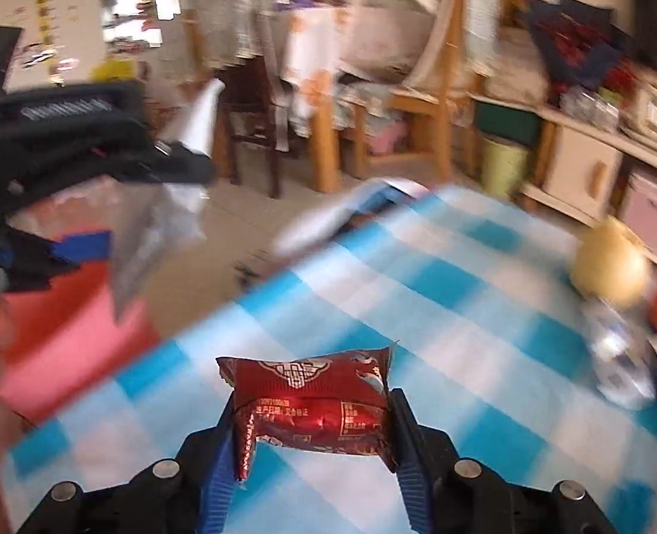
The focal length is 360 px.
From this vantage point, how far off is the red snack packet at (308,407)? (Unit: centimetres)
10.0 cm
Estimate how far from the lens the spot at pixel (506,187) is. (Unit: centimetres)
139.8 cm
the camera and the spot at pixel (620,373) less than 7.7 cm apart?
No
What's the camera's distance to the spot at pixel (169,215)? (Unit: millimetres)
143 mm
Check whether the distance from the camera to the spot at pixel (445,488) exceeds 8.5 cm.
No
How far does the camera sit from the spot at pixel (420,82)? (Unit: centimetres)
119.5 cm
